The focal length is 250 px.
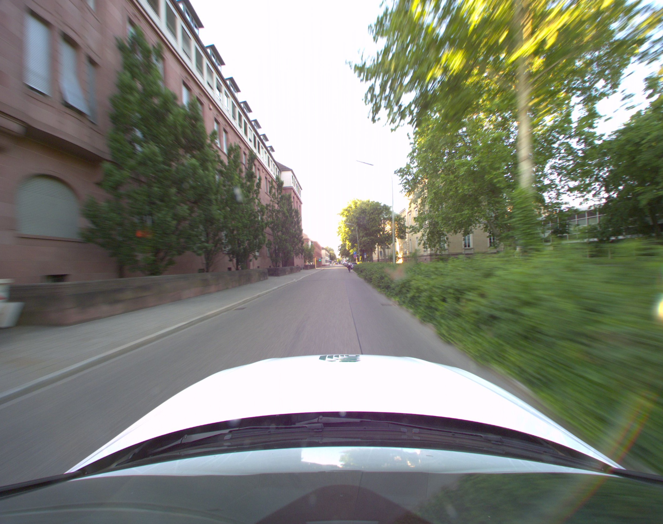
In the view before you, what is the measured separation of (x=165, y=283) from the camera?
9947 millimetres

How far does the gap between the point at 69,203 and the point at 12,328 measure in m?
5.47

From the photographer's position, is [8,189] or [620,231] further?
[620,231]

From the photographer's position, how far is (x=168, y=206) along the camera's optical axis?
10241 millimetres

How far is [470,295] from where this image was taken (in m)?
4.96

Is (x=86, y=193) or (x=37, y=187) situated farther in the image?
(x=86, y=193)

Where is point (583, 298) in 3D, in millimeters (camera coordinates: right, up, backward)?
(2936, -442, -2947)

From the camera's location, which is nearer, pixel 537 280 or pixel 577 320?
pixel 577 320

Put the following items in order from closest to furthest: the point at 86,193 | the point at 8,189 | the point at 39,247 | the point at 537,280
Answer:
the point at 537,280
the point at 8,189
the point at 39,247
the point at 86,193

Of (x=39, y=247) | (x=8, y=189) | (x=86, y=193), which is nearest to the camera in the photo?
(x=8, y=189)

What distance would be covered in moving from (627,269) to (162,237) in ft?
42.5

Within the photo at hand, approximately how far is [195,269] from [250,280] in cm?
385

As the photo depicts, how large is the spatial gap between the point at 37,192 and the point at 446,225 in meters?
29.3

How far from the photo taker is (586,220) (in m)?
42.9

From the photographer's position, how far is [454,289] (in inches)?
238

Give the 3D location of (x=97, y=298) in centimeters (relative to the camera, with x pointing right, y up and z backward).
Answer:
(-682, -106, -710)

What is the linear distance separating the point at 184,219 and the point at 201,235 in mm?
1378

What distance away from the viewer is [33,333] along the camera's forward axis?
5729mm

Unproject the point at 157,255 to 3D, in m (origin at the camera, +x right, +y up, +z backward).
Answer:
(-7.53, 0.20, -10.47)

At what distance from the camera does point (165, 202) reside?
995 centimetres

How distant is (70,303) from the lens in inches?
251

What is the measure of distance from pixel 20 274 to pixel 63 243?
1618 mm

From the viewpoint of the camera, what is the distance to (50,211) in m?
8.78
